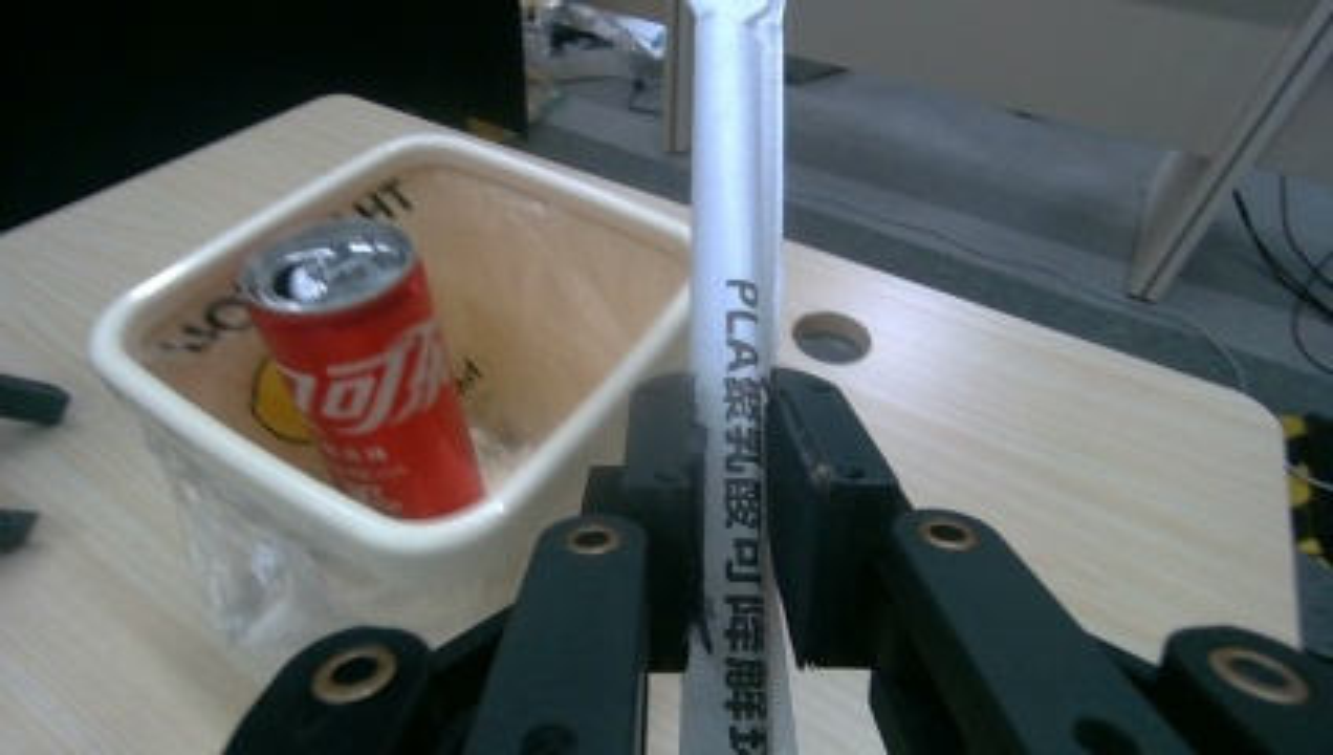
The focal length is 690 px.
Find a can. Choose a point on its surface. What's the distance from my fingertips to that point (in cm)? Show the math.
Where the fingertips would meet: pixel (719, 417), depth ≈ 11.2 cm
Can: pixel (369, 385), depth ≈ 22.6 cm
Forward = object depth − fingertip depth = 22.6 − 11.2 = 11.4 cm
Right of the fingertips ≈ -10.7 cm
Down from the fingertips ≈ -0.4 cm
Straight-line distance = √(forward² + right² + down²) = √(11.4² + (-10.7)² + (-0.4)²) = 15.6 cm
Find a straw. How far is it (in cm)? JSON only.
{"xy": [734, 316], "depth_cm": 10.0}
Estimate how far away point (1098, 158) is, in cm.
191.9
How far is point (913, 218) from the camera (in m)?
1.686
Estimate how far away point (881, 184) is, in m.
1.791
